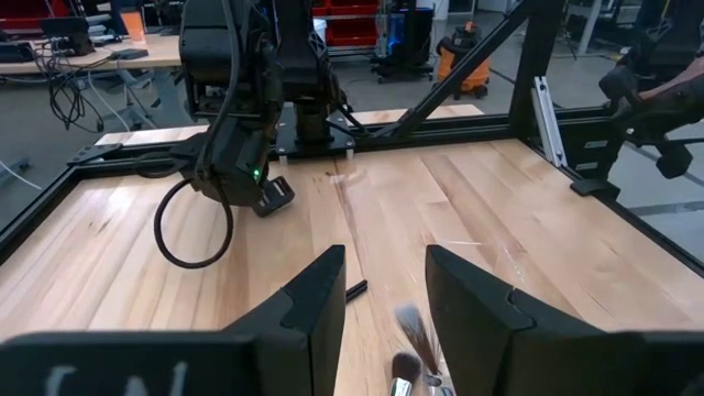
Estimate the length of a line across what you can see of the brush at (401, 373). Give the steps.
Real span: about 2.0 cm
Edge pixels: (392, 373), (418, 375)
Span in the image = sqrt((418 - 392)^2 + (375 - 373)^2) = 26 px
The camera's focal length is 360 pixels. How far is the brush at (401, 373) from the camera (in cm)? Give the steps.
Distance from the camera = focal length * real span / span in the image = 360 * 2.0 / 26 = 27.7 cm
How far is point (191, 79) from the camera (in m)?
0.32
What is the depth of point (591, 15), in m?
4.07
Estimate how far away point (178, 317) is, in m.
0.33
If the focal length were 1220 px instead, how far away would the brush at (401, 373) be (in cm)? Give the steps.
Distance from the camera = focal length * real span / span in the image = 1220 * 2.0 / 26 = 93.8 cm
